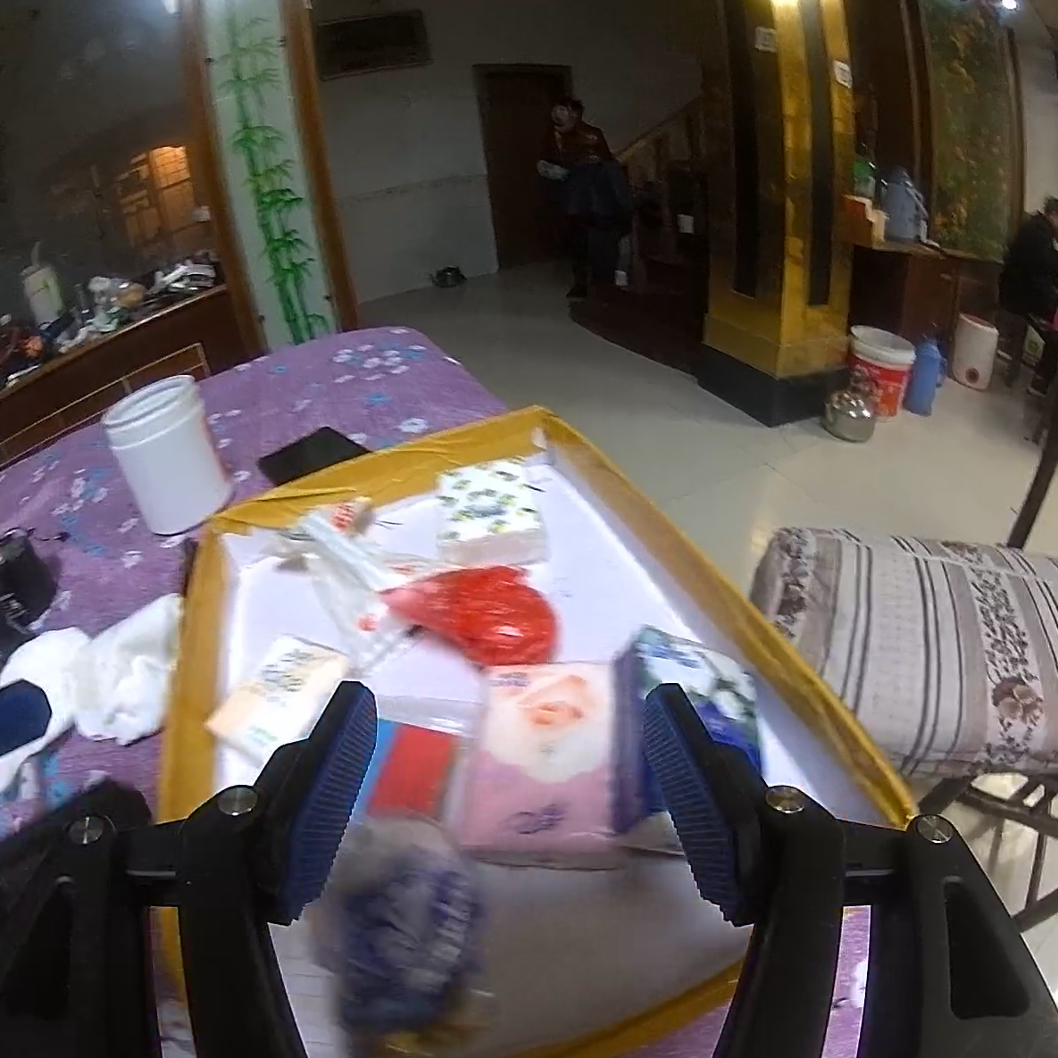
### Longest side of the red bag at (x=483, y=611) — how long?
64 millimetres

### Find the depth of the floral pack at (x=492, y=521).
276 millimetres

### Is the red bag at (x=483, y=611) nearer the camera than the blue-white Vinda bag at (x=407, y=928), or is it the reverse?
the blue-white Vinda bag

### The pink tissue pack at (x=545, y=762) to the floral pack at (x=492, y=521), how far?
138 millimetres

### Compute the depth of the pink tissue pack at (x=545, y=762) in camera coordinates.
166 millimetres

